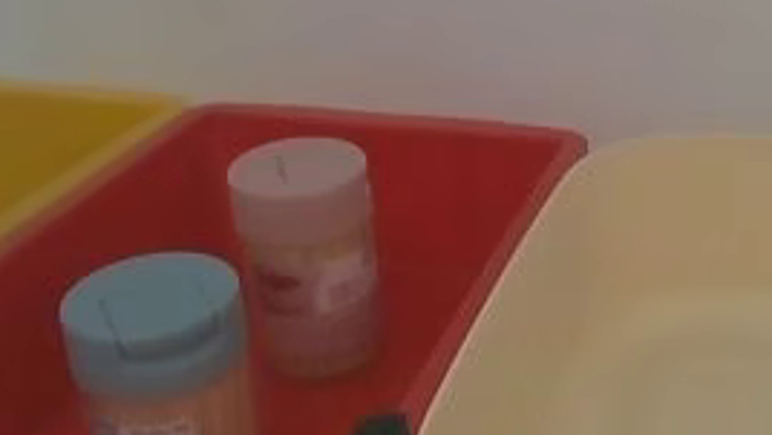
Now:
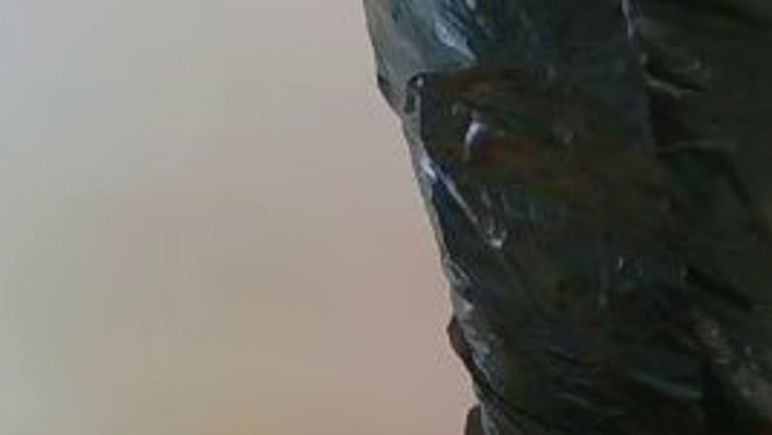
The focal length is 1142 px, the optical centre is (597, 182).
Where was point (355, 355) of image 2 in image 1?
[248, 14]
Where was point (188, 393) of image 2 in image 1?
[80, 53]
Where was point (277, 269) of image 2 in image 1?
out of view
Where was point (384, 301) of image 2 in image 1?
out of view
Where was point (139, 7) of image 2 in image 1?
out of view
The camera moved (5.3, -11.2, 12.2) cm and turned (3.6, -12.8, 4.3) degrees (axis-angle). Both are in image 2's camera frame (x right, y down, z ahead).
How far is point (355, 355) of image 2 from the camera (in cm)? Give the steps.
In image 1: (248, 14)
Lens distortion: small
Corrected for the turn = (248, 14) rotated by (-3.6, 12.8, -4.3) degrees = (506, 108)
Shift in y = 108 - 355 = -247 px
Pixels from centre = 108 - 182 = -74 px
Depth = (focal length * move down - pixels from centre * move ahead) / shift = (1142 * (-11.2) - (-74) * 12.2) / (-247) = (-12790.4 - (-902.8)) / (-247) = -11887.6 / (-247) = 48.1 cm
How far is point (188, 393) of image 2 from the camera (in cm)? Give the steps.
In image 1: (80, 53)
Lens distortion: small
Corrected for the turn = (80, 53) rotated by (-3.6, 12.8, -4.3) degrees = (360, 159)
Shift in y = 159 - 393 = -234 px
Pixels from centre = 159 - 182 = -23 px
Depth = (focal length * move down - pixels from centre * move ahead) / shift = (1142 * (-11.2) - (-23) * 12.2) / (-234) = (-12790.4 - (-280.6)) / (-234) = -12509.8 / (-234) = 53.5 cm
